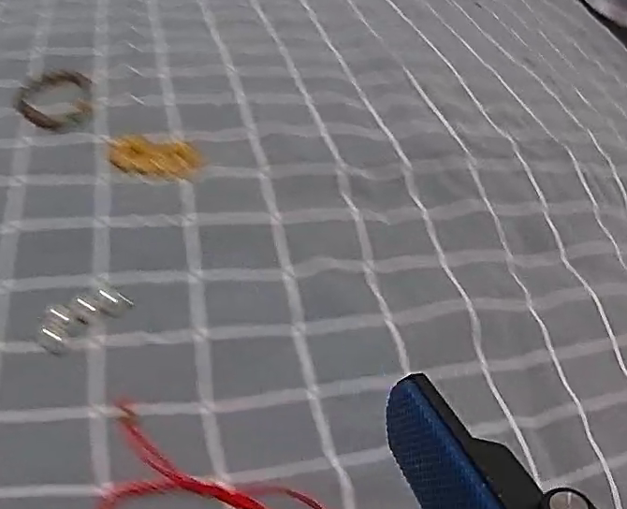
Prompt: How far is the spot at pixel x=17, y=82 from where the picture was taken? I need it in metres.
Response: 0.360

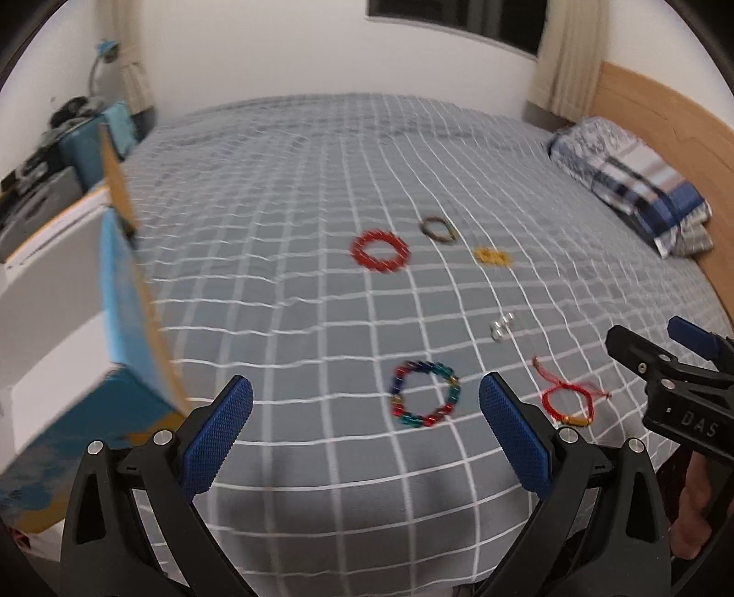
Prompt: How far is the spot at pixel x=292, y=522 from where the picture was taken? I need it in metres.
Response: 0.148

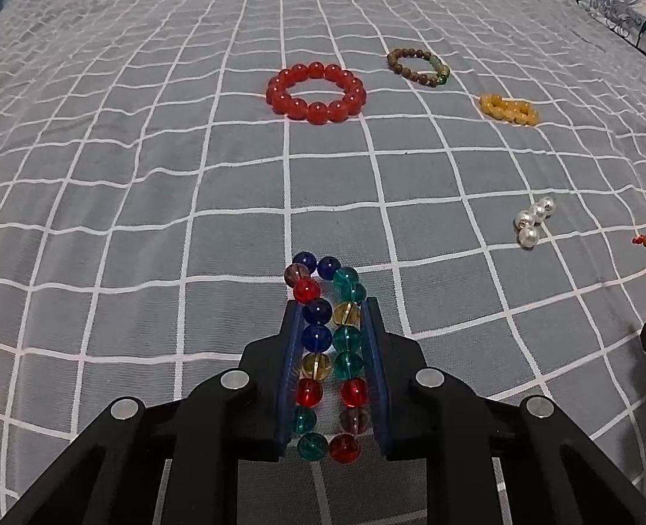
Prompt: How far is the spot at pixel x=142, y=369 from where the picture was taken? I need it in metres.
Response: 0.134

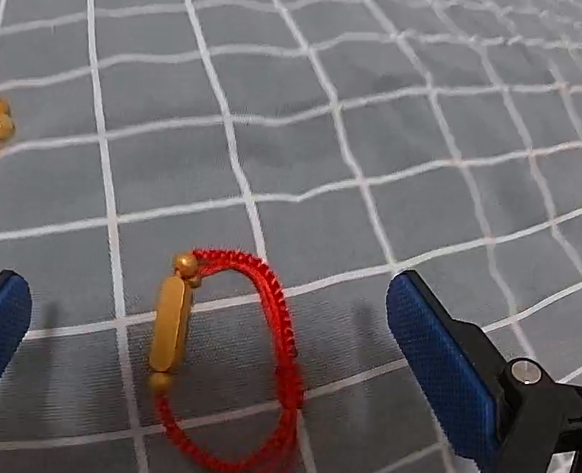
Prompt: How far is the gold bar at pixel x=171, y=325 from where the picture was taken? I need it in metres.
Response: 0.129

